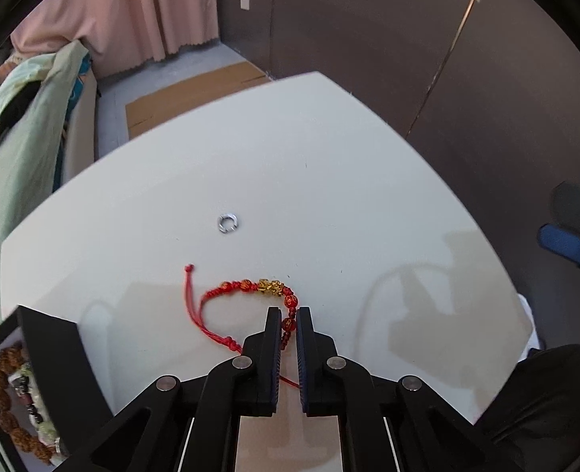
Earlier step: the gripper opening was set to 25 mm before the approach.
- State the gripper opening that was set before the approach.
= The gripper opening was set to 25 mm.
- Tell me how far into the scene point column 148, row 183 sits, measured from the camera. Answer in m. Digits only.
= 0.168
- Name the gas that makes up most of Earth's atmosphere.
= Nitrogen makes up most of Earth's atmosphere.
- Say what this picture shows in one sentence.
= A dark gripper is positioned over a red and gold beaded string lying on a white table, with a small silver ring-like item nearby.
- Can you tell how far the white table near column 325, row 165 is from the camera, in m? Digits only.
= 0.183
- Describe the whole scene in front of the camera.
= A white table with rounded corners holds a red beaded string with some gold beads and a small silver ring-like item. A black-sided container with beaded items inside sits at the left edge, and dark gripper fingers reach in from the bottom. Fabric and a brown flat piece are visible beyond the table's far edge.
